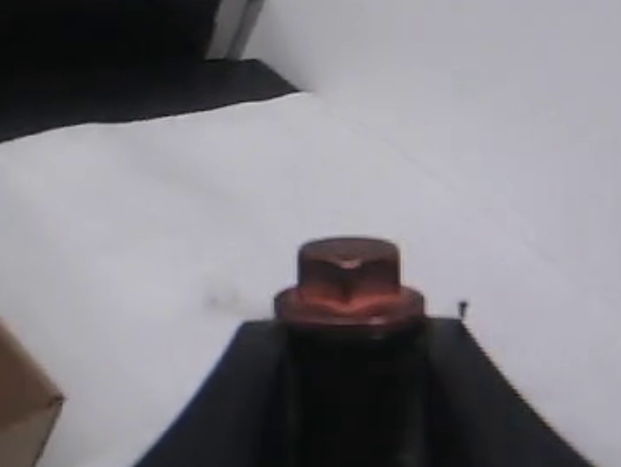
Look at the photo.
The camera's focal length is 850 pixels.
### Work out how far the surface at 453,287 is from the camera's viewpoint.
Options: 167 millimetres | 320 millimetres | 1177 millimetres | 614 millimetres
614 millimetres

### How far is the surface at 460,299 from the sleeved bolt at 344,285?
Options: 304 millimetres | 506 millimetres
506 millimetres

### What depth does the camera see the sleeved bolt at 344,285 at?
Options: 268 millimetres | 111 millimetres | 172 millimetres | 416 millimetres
111 millimetres

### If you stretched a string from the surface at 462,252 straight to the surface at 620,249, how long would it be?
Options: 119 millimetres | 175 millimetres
119 millimetres

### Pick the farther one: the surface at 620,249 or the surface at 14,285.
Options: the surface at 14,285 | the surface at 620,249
the surface at 620,249

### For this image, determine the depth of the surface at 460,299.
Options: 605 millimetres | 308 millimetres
605 millimetres

